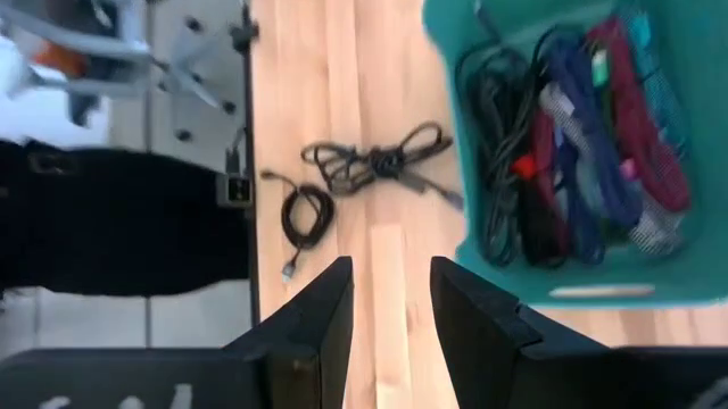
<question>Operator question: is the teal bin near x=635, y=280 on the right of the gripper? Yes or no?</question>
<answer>yes</answer>
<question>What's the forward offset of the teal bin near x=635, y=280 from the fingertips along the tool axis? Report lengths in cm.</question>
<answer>Roughly 14.7 cm.</answer>
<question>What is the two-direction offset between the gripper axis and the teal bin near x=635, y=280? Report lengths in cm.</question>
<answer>19.7 cm to the right; 9.5 cm down.</answer>
